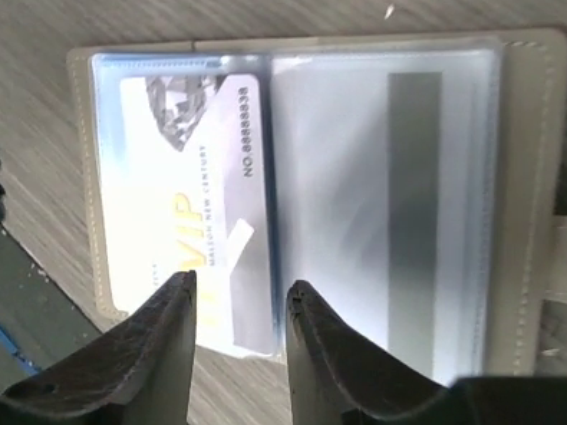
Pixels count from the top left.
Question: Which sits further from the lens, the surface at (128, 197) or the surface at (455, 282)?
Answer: the surface at (128, 197)

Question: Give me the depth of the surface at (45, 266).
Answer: around 24.5 cm

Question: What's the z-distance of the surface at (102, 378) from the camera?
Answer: around 7.8 cm

